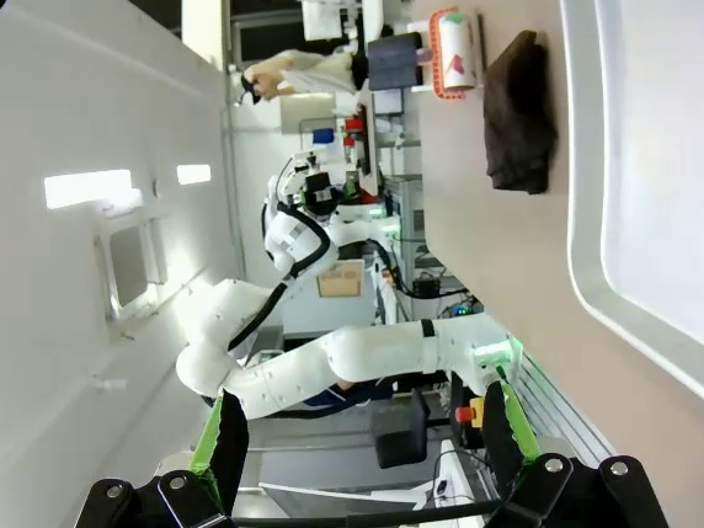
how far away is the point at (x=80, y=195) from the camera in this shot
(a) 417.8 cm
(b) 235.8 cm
(b)
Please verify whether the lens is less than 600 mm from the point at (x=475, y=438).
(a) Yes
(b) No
(b)
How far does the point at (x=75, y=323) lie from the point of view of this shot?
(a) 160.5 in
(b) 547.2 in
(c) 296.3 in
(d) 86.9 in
(d)
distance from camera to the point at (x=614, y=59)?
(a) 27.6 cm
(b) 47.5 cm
(a)
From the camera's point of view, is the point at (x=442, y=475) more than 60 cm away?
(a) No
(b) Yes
(b)
